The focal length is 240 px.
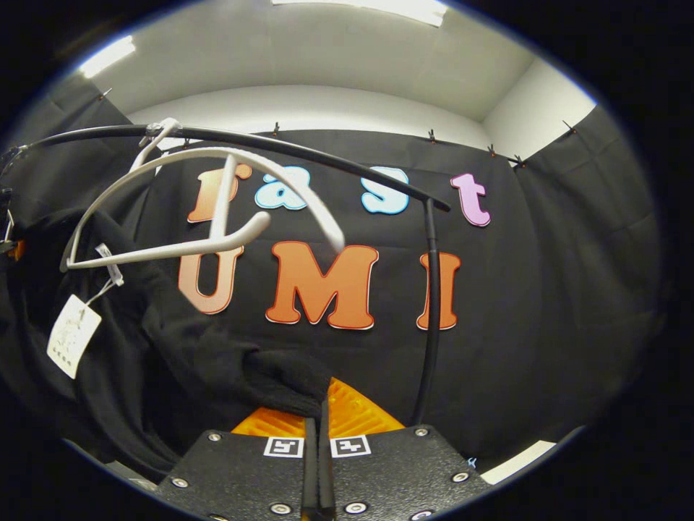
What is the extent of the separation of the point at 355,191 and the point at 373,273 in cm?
37.8

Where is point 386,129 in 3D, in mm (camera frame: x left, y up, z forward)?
(-240, 784, 1038)

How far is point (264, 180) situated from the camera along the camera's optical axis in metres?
0.899

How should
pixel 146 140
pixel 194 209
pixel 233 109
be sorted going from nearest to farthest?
pixel 146 140 < pixel 194 209 < pixel 233 109

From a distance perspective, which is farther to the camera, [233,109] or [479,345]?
[233,109]

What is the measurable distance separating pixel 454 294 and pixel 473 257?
181mm

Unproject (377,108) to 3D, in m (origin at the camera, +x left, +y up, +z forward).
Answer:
(-0.234, 1.068, 1.143)

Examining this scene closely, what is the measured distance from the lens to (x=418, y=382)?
0.655m

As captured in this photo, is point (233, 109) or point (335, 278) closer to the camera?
point (335, 278)

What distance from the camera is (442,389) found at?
0.641 m

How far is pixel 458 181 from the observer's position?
2.912 ft

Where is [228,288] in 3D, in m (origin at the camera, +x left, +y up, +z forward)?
(0.434, -0.117, 0.764)

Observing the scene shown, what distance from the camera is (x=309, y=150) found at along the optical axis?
0.871 feet

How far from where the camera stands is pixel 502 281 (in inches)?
29.59

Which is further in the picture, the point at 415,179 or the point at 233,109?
the point at 233,109

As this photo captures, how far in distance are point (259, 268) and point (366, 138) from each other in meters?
0.841

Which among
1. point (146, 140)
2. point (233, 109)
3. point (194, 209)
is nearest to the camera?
point (146, 140)

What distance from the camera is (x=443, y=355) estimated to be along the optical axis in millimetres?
680

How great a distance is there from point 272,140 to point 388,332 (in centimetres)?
68.3

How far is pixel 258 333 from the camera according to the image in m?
0.712

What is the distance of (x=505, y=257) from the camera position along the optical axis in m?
0.781

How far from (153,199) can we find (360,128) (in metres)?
1.155

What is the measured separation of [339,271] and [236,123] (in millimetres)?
1190
